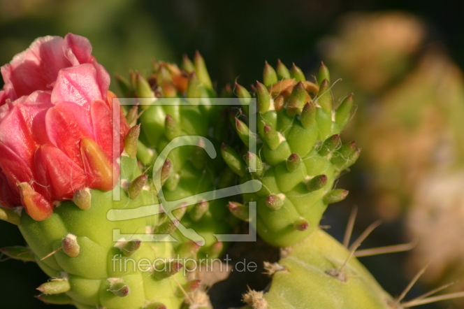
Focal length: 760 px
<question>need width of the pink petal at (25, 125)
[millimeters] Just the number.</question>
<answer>11</answer>
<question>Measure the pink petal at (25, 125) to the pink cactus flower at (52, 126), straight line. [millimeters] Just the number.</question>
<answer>7</answer>
